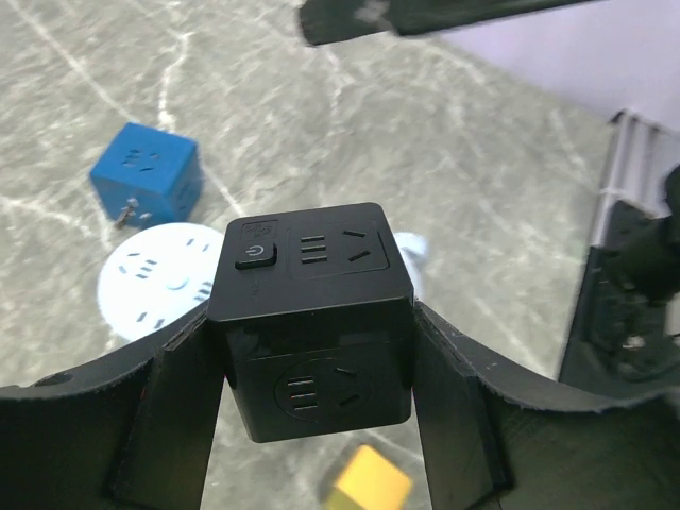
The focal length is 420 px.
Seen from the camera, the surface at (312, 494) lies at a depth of 0.268 m.
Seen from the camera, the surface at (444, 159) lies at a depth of 0.456 m.
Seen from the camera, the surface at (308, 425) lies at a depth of 0.135 m.
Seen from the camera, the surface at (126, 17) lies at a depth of 0.482 m.
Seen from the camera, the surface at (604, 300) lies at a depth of 0.383 m.
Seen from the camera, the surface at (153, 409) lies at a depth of 0.083 m.
